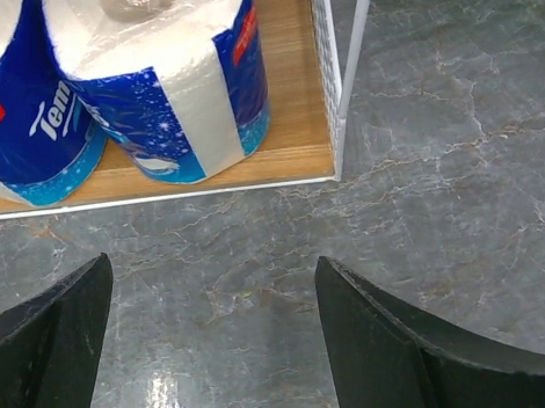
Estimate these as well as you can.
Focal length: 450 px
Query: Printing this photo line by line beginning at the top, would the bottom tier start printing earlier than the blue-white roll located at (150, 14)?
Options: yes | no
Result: no
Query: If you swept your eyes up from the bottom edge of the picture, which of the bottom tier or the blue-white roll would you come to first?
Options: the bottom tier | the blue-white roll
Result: the bottom tier
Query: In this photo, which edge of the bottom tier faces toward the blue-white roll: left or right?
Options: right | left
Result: left
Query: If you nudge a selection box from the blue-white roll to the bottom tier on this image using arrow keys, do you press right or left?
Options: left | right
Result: right
